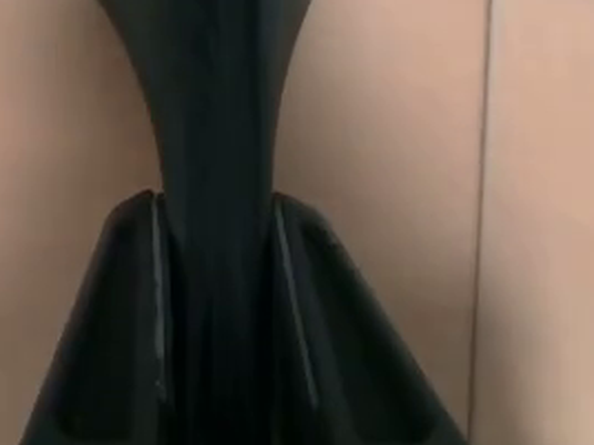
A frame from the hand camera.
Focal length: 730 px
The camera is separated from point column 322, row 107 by 164 millimeters.
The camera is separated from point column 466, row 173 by 163 millimeters.
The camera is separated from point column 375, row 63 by 172 millimeters.
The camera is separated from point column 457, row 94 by 173 millimeters.
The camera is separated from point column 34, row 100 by 151 millimeters.
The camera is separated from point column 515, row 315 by 151 millimeters.
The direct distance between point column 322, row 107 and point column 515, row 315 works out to 58 millimeters.
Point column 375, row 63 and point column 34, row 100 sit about 78 millimeters from each other.
